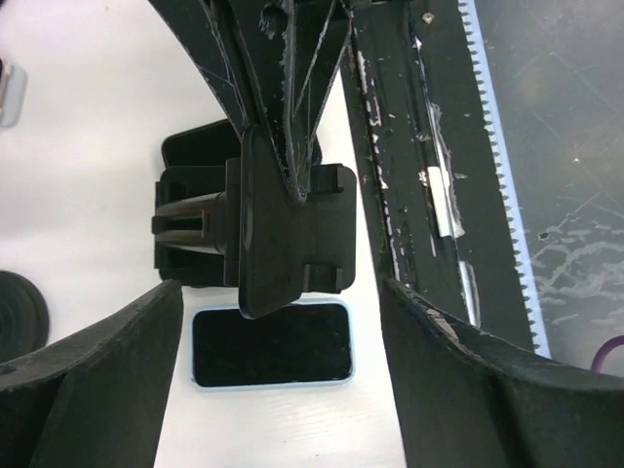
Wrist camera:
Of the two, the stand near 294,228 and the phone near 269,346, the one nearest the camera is the stand.
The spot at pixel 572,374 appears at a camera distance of 0.072 meters.
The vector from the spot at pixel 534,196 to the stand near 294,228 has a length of 0.321 meters.
